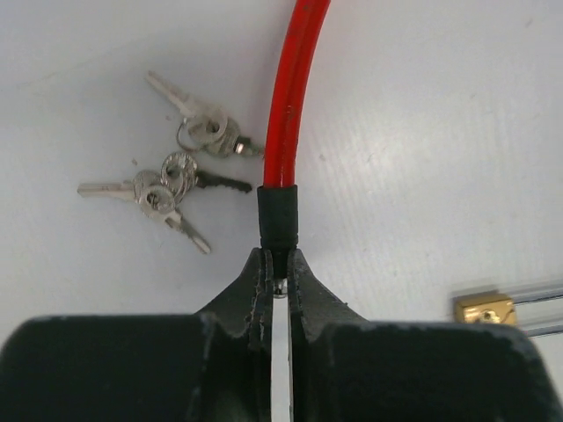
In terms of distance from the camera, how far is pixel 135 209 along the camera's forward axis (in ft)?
0.561

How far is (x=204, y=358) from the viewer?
0.106 ft

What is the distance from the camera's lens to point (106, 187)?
0.168 meters

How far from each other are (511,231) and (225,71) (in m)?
0.163

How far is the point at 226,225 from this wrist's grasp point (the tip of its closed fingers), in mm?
38

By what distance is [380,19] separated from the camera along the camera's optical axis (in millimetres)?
154

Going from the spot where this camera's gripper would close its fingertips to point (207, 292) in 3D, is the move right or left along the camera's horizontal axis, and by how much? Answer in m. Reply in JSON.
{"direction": "left", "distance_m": 0.039}

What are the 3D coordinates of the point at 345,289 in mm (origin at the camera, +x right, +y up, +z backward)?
(33, -40, -182)

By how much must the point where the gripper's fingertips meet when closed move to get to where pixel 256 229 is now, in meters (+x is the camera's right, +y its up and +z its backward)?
(-0.013, 0.010, -0.025)

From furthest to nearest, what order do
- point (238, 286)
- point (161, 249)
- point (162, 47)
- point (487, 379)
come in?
point (161, 249) → point (162, 47) → point (238, 286) → point (487, 379)

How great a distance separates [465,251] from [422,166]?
0.167 ft

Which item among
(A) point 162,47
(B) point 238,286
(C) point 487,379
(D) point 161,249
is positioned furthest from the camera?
(D) point 161,249

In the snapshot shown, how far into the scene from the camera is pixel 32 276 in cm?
17.8

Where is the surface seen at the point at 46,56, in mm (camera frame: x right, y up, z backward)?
(-107, 72, -155)

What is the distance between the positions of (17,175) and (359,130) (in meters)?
0.167

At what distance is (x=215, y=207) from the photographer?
17.1 centimetres

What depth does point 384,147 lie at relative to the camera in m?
0.166

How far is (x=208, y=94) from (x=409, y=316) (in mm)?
153

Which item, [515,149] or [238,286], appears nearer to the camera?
[238,286]

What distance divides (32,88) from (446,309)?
0.233 metres

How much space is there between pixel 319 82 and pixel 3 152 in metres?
0.154

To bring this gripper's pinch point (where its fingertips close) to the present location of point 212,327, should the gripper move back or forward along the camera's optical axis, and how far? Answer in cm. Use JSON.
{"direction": "back", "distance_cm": 11.5}

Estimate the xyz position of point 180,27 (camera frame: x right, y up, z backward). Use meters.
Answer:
(-0.045, 0.084, -0.153)

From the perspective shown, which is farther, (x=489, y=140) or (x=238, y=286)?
(x=489, y=140)

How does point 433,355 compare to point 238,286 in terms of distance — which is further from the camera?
point 238,286

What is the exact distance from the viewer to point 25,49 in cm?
15.4

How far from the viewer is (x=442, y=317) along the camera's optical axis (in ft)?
0.610
